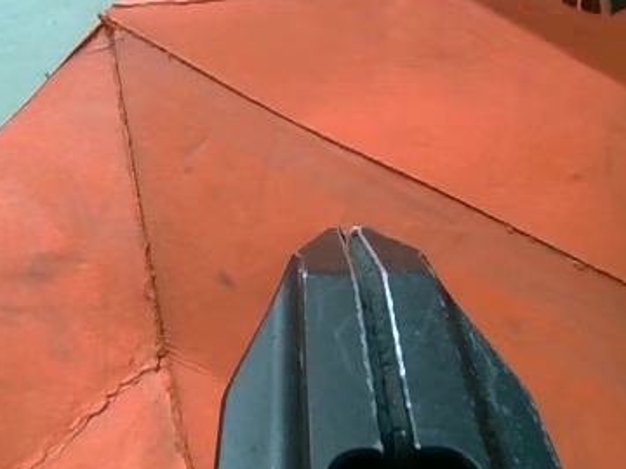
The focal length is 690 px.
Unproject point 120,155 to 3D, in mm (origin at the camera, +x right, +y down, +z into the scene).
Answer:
(-30, -12, 106)

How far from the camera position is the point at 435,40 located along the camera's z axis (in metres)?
0.130

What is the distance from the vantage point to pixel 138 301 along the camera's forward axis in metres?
0.095

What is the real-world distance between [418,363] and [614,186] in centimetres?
6.9

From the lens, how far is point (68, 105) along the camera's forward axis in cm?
10.9

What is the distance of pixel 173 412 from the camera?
8.7cm

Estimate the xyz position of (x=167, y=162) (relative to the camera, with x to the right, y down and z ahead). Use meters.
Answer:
(-0.023, -0.011, 0.107)

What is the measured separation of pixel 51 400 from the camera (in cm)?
8.4

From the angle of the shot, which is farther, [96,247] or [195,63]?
[195,63]

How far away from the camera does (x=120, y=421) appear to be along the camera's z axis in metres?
0.085

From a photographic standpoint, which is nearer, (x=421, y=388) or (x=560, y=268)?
(x=421, y=388)

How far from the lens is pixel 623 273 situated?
11.0 centimetres

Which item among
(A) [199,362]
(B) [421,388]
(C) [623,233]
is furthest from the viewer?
(C) [623,233]

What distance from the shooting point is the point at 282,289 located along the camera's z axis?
8.6cm

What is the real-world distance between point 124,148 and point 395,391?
0.063m

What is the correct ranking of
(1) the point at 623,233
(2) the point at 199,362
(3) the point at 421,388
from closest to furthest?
1. (3) the point at 421,388
2. (2) the point at 199,362
3. (1) the point at 623,233

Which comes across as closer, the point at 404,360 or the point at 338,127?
the point at 404,360

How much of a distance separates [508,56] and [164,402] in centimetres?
8.9

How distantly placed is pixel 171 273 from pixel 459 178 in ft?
0.164

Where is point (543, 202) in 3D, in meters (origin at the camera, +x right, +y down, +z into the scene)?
(0.038, -0.005, 0.115)

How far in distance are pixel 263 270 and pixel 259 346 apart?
2.8 centimetres

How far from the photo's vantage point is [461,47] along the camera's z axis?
0.130m
